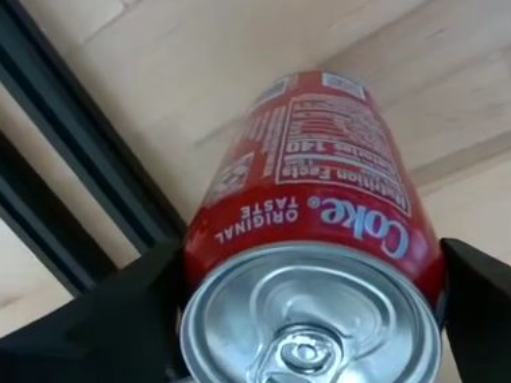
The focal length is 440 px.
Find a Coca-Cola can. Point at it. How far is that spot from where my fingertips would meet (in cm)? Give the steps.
Where the fingertips would meet: at (295, 259), depth ≈ 11.0 cm
Coca-Cola can: at (314, 271), depth ≈ 7.9 cm
Ahead = object depth − fingertip depth = 7.9 − 11.0 = -3.1 cm
Right of the fingertips ≈ 0.1 cm
Down from the fingertips ≈ -0.3 cm
Distance = √(ahead² + right² + down²) = √((-3.1)² + 0.1² + (-0.3)²) = 3.1 cm
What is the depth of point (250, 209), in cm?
8.5
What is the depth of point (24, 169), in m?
0.22
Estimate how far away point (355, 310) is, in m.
0.08
